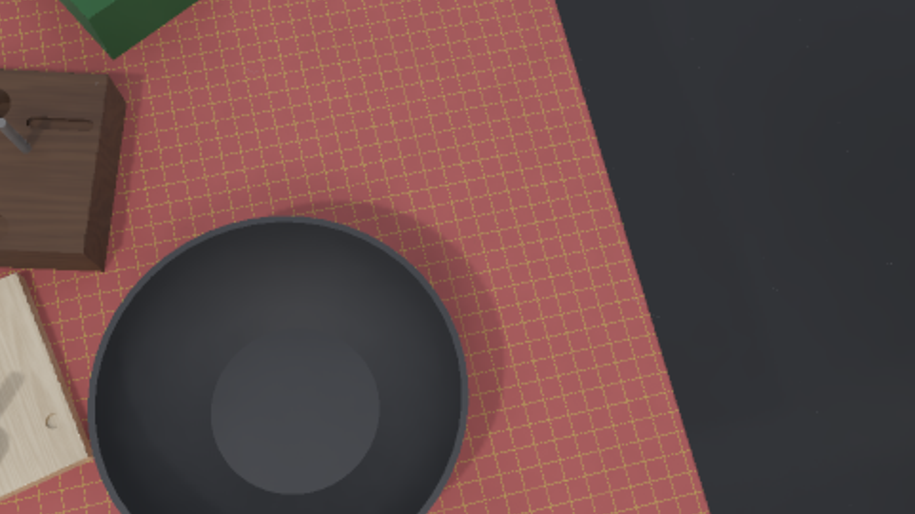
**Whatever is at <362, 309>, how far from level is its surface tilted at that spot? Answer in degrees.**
43 deg

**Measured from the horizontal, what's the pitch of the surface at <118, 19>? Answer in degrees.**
90 deg

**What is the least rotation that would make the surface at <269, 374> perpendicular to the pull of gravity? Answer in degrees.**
0 deg

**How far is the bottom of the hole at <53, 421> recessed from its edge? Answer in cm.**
0.5 cm

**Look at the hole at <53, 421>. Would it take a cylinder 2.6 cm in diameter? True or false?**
false

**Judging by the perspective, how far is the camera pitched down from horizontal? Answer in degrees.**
71 deg

